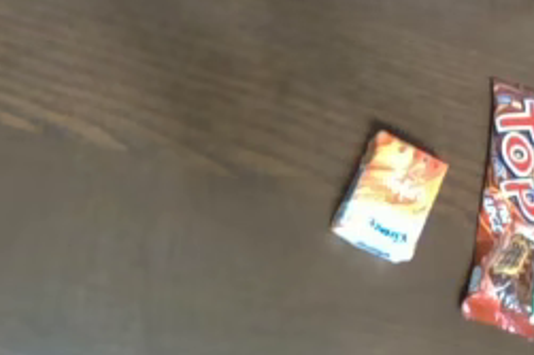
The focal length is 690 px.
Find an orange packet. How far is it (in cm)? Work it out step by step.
Location: (386, 207)
Edge pixels: (367, 249), (414, 147)
Size in the image = √((414 - 367)² + (249 - 147)²) = 112 px
Actual size ≈ 7.6 cm
Distance from the camera = focal length · actual size / size in the image = 690 · 7.6 / 112 = 46.8 cm
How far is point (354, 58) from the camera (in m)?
0.501
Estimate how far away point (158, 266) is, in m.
0.463
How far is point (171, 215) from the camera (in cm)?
47.0
